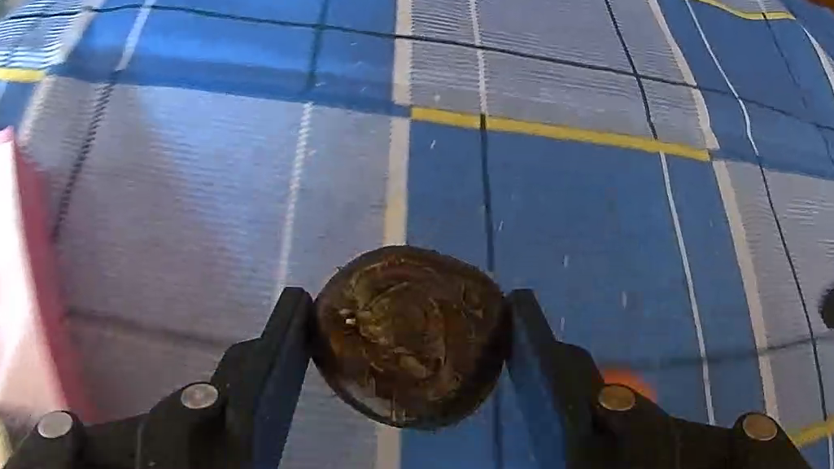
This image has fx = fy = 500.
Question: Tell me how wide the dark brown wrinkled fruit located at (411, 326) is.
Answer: The true width of the dark brown wrinkled fruit located at (411, 326) is 42 millimeters.

